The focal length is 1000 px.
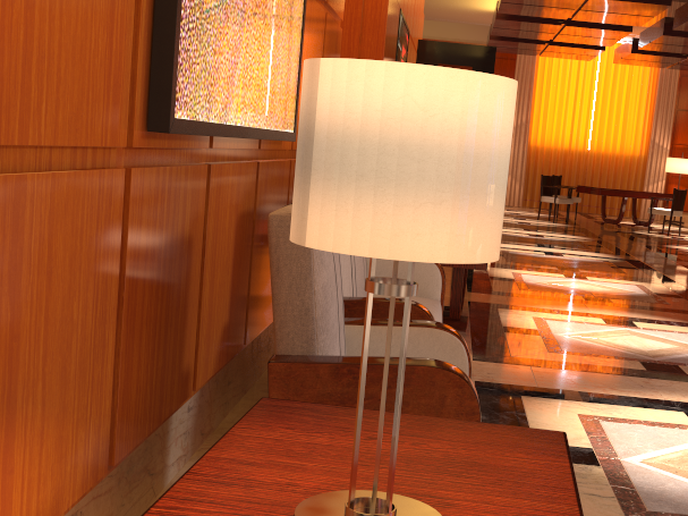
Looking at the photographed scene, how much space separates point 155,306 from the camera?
281 cm

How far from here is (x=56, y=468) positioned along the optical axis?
218cm

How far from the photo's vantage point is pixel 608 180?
23.7 metres

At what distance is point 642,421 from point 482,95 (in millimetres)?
3476

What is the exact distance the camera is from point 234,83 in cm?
325

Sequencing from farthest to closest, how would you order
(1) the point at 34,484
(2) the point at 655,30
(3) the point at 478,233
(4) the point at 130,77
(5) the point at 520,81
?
(5) the point at 520,81, (2) the point at 655,30, (4) the point at 130,77, (1) the point at 34,484, (3) the point at 478,233

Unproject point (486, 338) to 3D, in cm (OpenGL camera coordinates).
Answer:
(91, -51, -634)

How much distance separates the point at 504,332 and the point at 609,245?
8.63 m

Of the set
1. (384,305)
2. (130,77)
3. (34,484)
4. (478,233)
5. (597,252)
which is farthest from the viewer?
(597,252)

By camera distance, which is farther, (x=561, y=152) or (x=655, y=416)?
(x=561, y=152)

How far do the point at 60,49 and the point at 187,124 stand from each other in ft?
2.42

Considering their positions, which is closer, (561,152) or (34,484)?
(34,484)

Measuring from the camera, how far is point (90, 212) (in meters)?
2.24

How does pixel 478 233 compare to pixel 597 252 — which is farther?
pixel 597 252

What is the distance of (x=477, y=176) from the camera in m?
1.46

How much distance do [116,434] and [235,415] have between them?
161cm

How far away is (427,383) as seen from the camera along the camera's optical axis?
8.48 ft

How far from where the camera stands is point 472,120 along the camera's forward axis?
144cm

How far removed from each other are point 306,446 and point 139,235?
0.84 m

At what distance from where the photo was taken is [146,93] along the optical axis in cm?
255

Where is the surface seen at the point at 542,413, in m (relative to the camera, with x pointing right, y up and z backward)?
(0.91, -0.72, -4.57)

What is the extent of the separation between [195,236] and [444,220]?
183cm

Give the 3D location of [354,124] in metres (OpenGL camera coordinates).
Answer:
(0.02, 0.19, -1.44)
